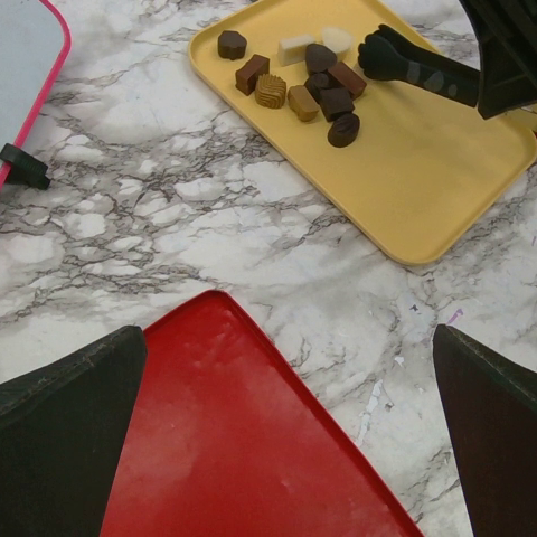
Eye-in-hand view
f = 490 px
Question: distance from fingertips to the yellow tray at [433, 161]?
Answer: 35.7 cm.

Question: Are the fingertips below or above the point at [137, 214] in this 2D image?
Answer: Below.

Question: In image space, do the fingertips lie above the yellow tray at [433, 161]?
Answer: No.

